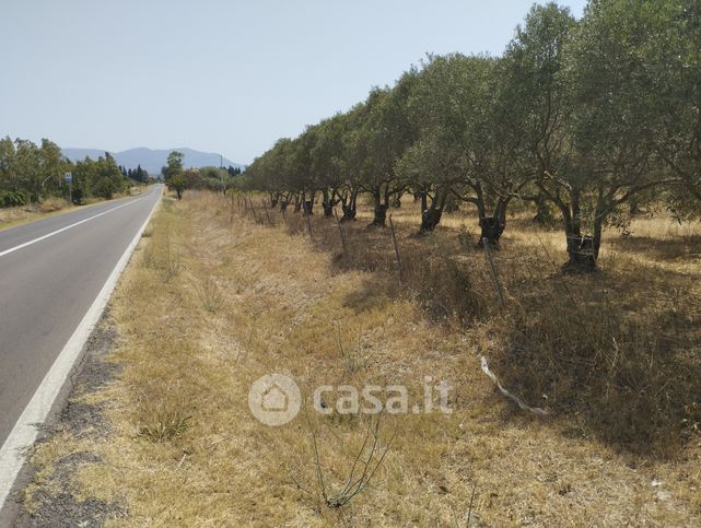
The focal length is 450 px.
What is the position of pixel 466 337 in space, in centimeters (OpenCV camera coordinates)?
(211, 134, 827)

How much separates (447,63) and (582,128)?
24.0 ft

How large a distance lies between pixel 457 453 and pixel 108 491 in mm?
3730

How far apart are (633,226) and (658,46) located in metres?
15.1

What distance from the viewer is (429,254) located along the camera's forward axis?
47.9 feet

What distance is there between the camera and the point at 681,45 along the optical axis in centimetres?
679

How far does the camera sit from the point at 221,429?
16.2ft

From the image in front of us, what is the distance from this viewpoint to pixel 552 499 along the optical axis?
445 cm

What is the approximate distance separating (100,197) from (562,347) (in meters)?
86.2

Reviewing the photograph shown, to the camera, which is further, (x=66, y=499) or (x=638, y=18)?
(x=638, y=18)

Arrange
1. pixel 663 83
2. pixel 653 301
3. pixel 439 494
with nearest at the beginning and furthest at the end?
pixel 439 494
pixel 663 83
pixel 653 301

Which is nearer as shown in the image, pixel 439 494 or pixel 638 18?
pixel 439 494

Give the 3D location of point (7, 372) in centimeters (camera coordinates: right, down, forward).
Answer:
(-442, 139, 583)

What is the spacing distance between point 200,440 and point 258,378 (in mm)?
2447

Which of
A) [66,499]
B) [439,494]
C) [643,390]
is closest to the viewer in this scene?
[66,499]

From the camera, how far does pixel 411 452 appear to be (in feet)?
17.8

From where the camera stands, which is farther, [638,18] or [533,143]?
[533,143]

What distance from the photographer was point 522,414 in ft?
19.8

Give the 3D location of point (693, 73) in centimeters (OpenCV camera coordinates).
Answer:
(492, -273, 649)

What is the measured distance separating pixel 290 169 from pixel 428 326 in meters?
26.7

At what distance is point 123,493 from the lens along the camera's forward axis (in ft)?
12.1

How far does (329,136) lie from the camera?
2703 cm

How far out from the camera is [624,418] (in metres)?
5.50
